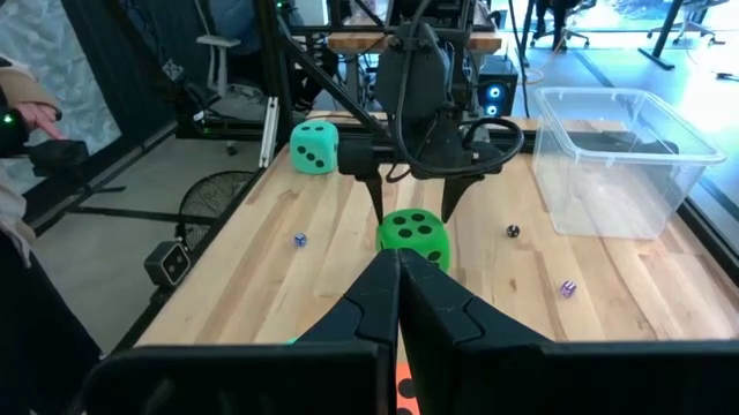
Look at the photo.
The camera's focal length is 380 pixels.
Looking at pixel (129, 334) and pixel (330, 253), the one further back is pixel (330, 253).
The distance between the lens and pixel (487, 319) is seven centimetres.
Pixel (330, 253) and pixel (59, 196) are two hundred thirty-four centimetres apart.
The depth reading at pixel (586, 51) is three hundred ninety-six centimetres.
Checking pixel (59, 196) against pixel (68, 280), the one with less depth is pixel (68, 280).
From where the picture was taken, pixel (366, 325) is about six centimetres away.
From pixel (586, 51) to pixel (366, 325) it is four hundred eighty-three centimetres.
